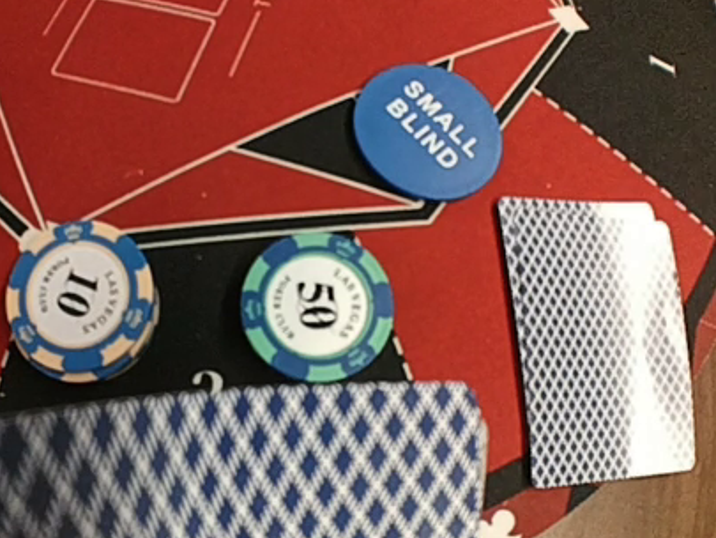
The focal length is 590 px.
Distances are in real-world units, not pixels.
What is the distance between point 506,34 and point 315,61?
0.240ft

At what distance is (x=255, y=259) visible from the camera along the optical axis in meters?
0.164

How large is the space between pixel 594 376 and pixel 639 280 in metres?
0.037

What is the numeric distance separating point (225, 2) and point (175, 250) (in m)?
0.091

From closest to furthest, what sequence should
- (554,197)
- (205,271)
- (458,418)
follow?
1. (458,418)
2. (205,271)
3. (554,197)

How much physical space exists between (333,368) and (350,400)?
9.2 centimetres

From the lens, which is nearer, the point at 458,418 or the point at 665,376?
the point at 458,418

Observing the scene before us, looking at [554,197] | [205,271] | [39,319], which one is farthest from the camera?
[554,197]

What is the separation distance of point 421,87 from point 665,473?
0.146 m

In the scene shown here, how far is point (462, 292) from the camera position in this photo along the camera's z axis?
6.78 inches

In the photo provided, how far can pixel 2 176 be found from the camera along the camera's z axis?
157 millimetres

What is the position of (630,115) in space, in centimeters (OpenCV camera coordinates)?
(10.3, -5.9, 20.6)

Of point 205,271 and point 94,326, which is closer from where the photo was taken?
point 94,326

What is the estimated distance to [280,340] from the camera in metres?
0.148

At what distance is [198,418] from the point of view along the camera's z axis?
4.8cm

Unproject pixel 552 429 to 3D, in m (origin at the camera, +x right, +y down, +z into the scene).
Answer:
(0.057, 0.046, 0.163)

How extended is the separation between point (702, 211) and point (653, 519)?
113 millimetres

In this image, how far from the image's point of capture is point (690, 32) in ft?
0.756

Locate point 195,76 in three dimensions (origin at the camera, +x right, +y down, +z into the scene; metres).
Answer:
(-0.050, -0.061, 0.177)

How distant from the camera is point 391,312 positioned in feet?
0.512

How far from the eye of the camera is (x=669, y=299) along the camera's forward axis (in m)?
0.183

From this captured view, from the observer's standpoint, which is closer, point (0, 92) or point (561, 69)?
point (0, 92)

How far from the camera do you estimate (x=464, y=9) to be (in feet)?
0.671
